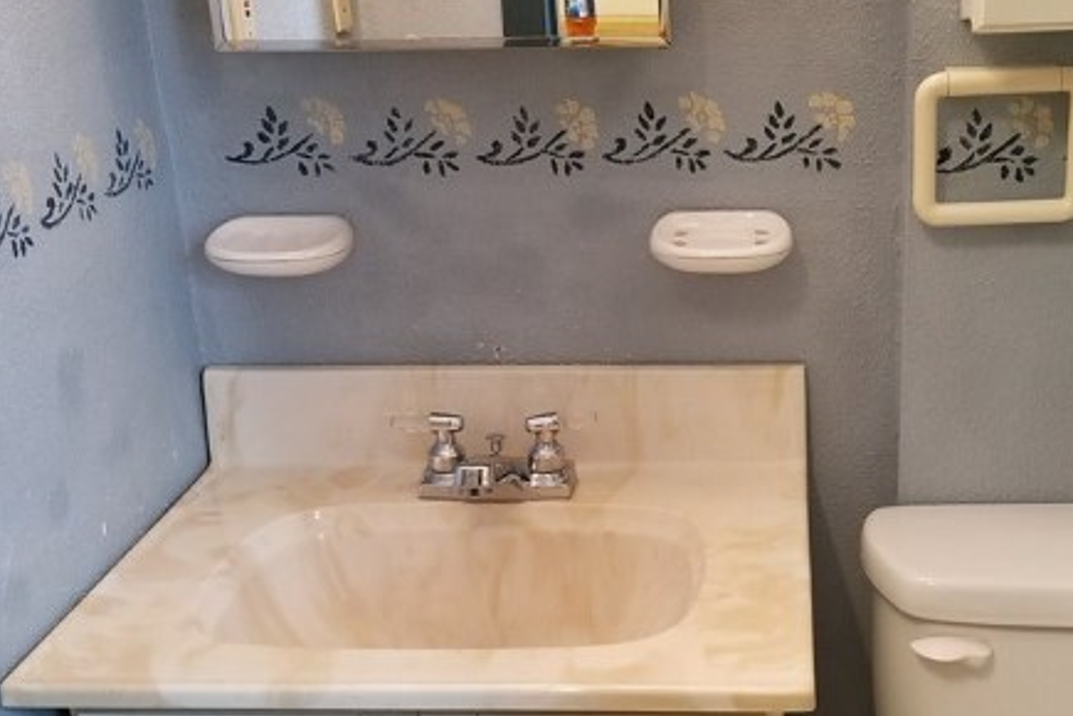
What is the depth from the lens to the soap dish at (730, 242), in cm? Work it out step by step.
Opposite edges: (648, 242), (793, 242)
True size parallel to the image plane ≈ 14.3 cm
Size in pixels = 793 - 648 = 145 px
Focal length ≈ 1420 px
Depth = focal length * true size / size in pixels = 1420 * 14.3 / 145 = 140.0 cm
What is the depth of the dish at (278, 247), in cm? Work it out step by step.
Opposite edges: (203, 247), (353, 247)
True size parallel to the image plane ≈ 15.0 cm
Size in pixels = 353 - 203 = 150 px
Depth = focal length * true size / size in pixels = 1420 * 15.0 / 150 = 142.0 cm
